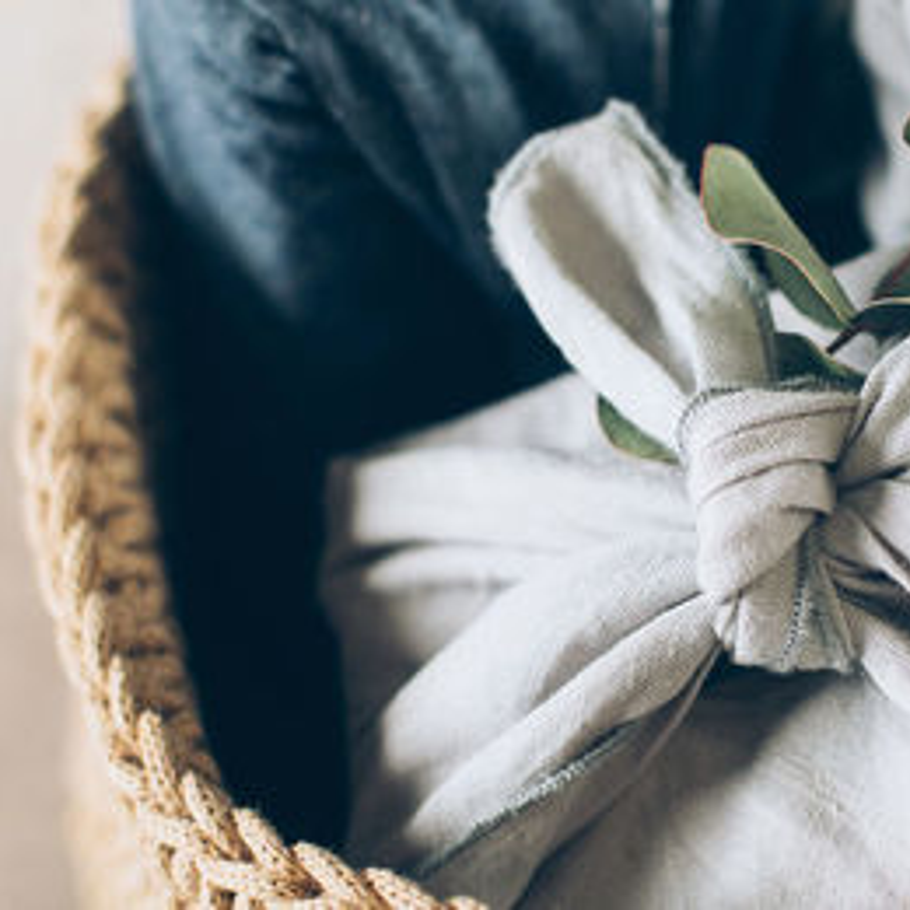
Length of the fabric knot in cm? Approx. 6.1 centimetres
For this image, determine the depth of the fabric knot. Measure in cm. Approx. 41.8 centimetres
